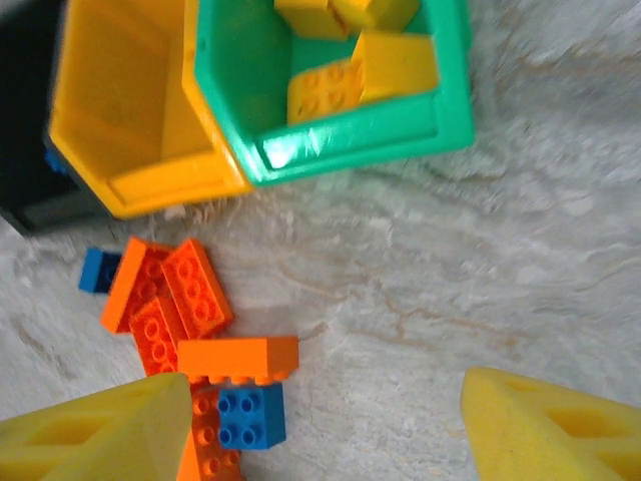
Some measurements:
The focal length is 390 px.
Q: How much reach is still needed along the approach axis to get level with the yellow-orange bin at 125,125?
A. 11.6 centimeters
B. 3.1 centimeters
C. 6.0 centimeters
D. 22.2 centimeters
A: D. 22.2 centimeters
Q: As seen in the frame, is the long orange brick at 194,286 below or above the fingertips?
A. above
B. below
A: A. above
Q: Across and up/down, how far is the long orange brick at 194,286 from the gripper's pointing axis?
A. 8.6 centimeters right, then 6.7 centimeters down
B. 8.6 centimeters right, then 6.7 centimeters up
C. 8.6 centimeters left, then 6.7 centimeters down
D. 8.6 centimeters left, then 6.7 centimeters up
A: C. 8.6 centimeters left, then 6.7 centimeters down
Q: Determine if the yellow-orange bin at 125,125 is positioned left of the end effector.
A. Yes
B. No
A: A. Yes
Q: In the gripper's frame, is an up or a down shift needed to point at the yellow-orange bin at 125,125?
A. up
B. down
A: A. up
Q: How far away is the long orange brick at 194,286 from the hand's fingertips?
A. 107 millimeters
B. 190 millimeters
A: B. 190 millimeters
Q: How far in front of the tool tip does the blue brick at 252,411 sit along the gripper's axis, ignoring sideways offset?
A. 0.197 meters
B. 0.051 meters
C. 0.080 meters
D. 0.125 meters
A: C. 0.080 meters
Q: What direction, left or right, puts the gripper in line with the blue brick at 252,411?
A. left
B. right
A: A. left
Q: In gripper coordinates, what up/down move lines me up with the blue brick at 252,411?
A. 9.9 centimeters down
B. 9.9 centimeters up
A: A. 9.9 centimeters down
